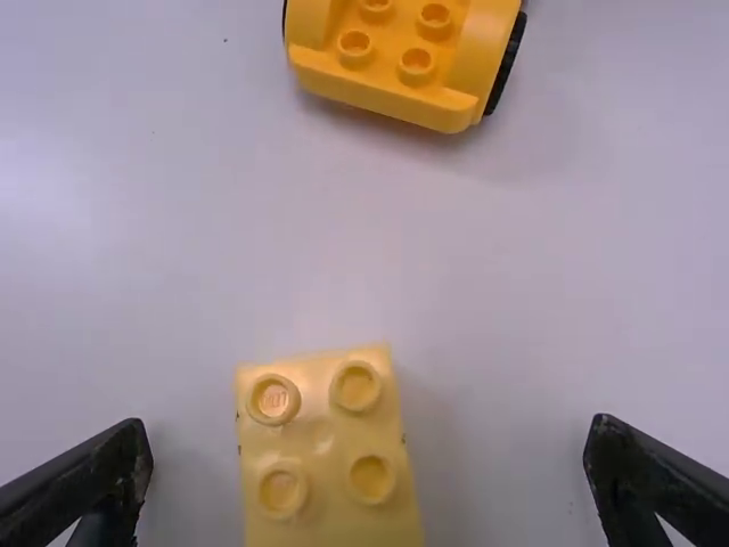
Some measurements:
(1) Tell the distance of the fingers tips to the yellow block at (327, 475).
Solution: 1.5 centimetres
